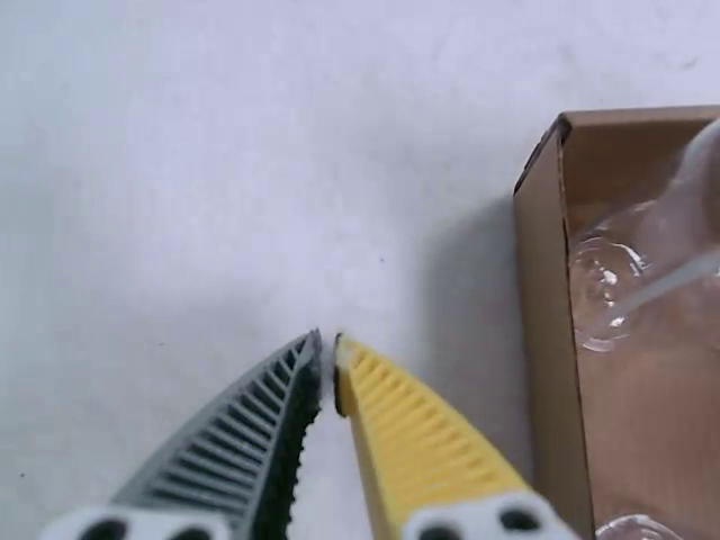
**Q: distance between the surface at (186,176) and the surface at (507,177)? Round it. Say it as you would aloud.**
Twelve centimetres.

**Camera-to-surface at (507,177) range? Round it. Say it as you would aloud.**
Nineteen centimetres.

**Let me know the depth of the surface at (186,176). Round it. Say it as you would aloud.**
Nineteen centimetres.

